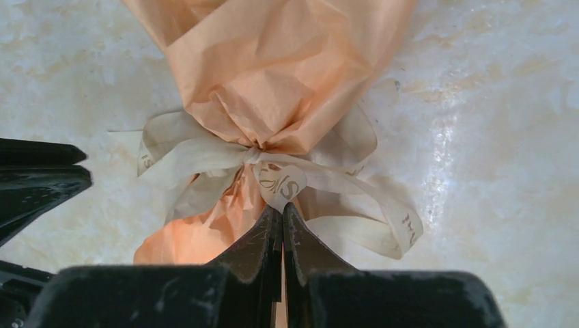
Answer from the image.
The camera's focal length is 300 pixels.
The picture puts the spot at pixel (310,110) at a depth of 17.2 cm.
The spot at pixel (340,93) sits 15.8 cm from the camera.
The distance from the camera to the spot at pixel (251,20) comes out to 13.1 cm.
